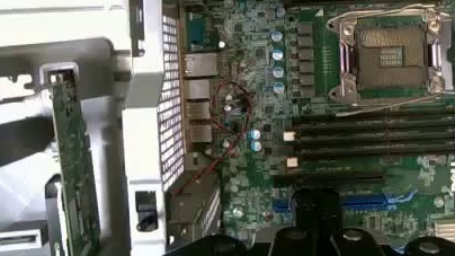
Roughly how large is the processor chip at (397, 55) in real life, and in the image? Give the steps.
Physical span ≈ 5.6 cm
Opposite edges: (357, 57), (426, 55)
Span in the image = √((426 − 357)² + (57 − 55)²) = 69 px
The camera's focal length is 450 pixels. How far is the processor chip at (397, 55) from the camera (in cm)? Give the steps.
Depth = focal length × physical span / span in the image = 450 × 5.6 / 69 = 36.5 cm
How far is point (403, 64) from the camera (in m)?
0.357
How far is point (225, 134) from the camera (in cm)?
35.8
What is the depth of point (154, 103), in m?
0.209
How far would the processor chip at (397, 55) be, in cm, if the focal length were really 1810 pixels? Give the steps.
Depth = focal length × physical span / span in the image = 1810 × 5.6 / 69 = 146.9 cm
